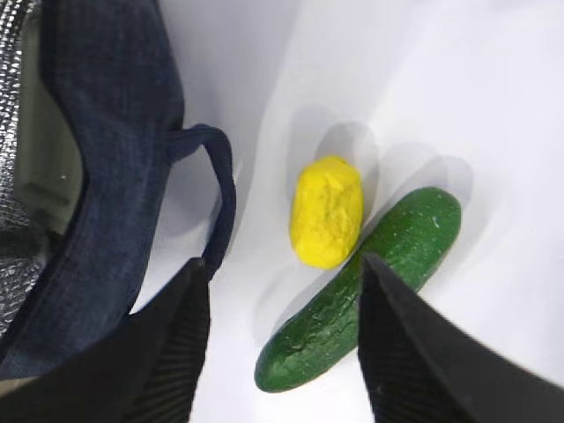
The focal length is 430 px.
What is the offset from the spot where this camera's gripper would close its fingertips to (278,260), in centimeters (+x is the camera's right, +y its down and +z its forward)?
(-0.3, 2.3, 20.3)

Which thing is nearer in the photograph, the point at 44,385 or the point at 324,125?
the point at 44,385

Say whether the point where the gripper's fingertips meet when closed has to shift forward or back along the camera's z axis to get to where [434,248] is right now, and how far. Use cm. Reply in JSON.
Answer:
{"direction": "forward", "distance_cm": 11.4}

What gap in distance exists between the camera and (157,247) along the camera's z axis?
385 millimetres

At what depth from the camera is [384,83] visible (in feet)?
0.944

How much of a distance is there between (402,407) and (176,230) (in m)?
0.316

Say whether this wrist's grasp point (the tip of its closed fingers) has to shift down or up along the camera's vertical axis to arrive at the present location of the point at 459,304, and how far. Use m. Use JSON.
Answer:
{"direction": "down", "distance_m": 0.040}

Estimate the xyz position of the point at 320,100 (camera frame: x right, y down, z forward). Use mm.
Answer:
(26, -68, 308)

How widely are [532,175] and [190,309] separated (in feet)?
0.722

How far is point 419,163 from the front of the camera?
27.5 cm

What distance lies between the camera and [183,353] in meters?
0.094

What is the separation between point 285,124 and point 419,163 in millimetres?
102

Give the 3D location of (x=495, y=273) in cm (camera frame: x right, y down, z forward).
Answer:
(12.2, 4.5, 25.2)

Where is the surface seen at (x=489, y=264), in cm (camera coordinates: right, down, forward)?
(12.0, 4.0, 25.4)

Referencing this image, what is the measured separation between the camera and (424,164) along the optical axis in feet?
0.897

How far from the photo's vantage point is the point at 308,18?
31.3 cm

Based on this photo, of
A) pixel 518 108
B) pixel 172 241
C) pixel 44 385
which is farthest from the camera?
pixel 172 241

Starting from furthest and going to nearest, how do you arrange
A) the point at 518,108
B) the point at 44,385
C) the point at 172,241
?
the point at 172,241 > the point at 518,108 > the point at 44,385

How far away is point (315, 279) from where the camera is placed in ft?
1.014

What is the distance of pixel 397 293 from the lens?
9.6 cm

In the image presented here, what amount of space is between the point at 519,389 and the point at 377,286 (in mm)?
39

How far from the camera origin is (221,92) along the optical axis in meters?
0.354

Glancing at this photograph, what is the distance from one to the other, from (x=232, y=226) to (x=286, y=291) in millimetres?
68

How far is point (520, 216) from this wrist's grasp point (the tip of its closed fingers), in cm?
18.5

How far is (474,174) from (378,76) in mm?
89

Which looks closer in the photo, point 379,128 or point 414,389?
point 414,389

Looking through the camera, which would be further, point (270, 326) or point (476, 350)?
point (270, 326)
